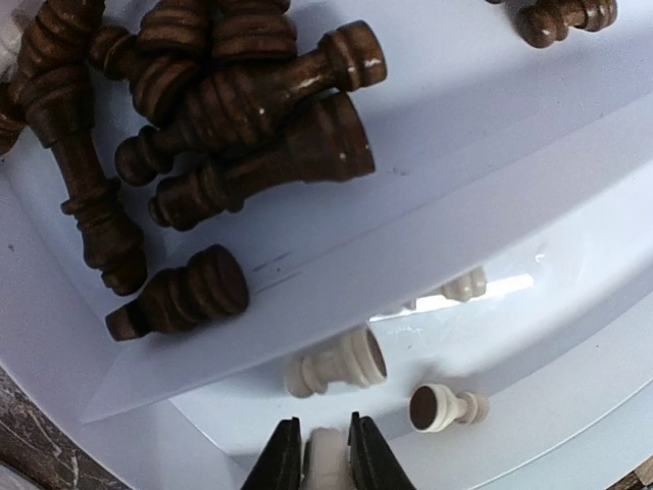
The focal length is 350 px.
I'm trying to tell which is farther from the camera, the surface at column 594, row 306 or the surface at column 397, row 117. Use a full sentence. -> Given the surface at column 594, row 306 and the surface at column 397, row 117, the farther one from the lens is the surface at column 594, row 306.
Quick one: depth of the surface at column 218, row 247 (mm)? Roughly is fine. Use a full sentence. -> The camera is separated from the surface at column 218, row 247 by 80 millimetres.
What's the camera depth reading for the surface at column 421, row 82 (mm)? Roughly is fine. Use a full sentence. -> The z-distance from the camera to the surface at column 421, row 82 is 71 millimetres.
